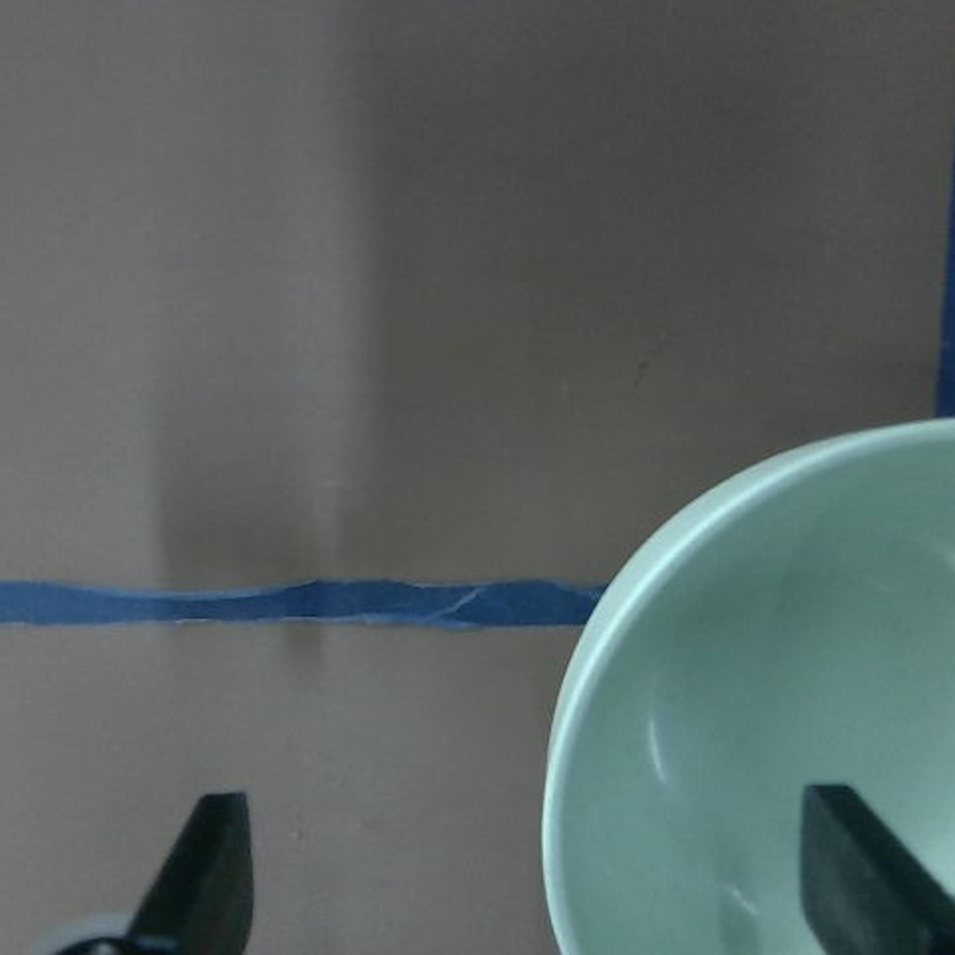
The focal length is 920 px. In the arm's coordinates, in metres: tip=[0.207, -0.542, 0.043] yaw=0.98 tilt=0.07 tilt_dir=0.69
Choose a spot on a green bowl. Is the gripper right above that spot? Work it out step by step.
Green bowl: at (842, 697)
Going straight down, the gripper lands at: (493, 715)
Offset right in the picture ≈ 0.076 m
Offset up in the picture ≈ 0.003 m
Picture right, in the arm's axes = (cos(yaw), sin(yaw)) = (cos(0.98), sin(0.98)) = (0.557, 0.830)
Picture up, in the arm's axes = (-sin(yaw), cos(yaw)) = (-0.830, 0.557)
Move = offset right × picture right + offset up × picture up = 0.076 × (0.557, 0.830) + 0.003 × (-0.830, 0.557) = (0.040, 0.065) m
Target = tip + move = (0.207, -0.542) + (0.040, 0.065) = (0.247, -0.477) m
Length of the move = √(0.040² + 0.065²) = 0.076 m
Lined up (within 0.02 m)? 0.076 ≥ 0.02, so no
